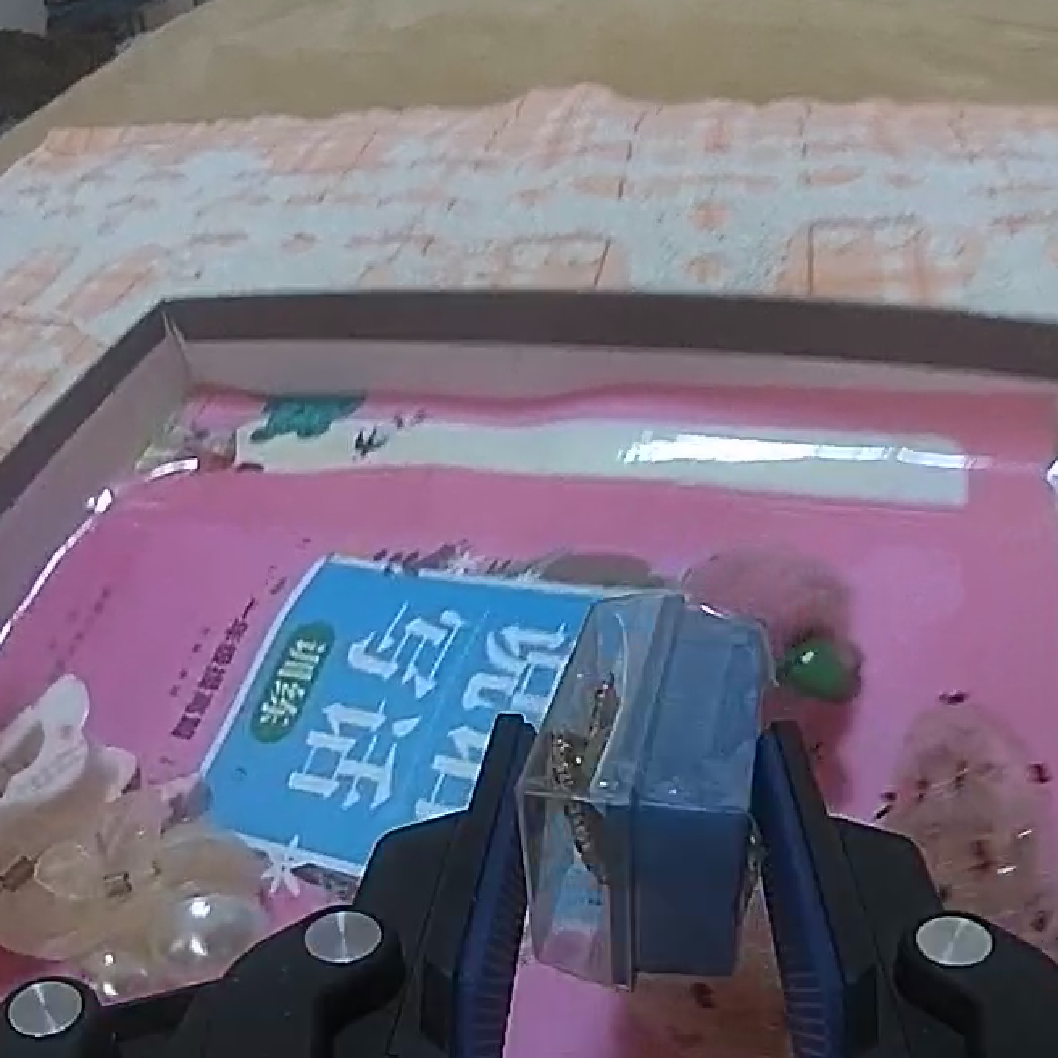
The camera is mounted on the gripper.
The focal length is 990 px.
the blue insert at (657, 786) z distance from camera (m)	0.100
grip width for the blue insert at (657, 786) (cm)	2.5
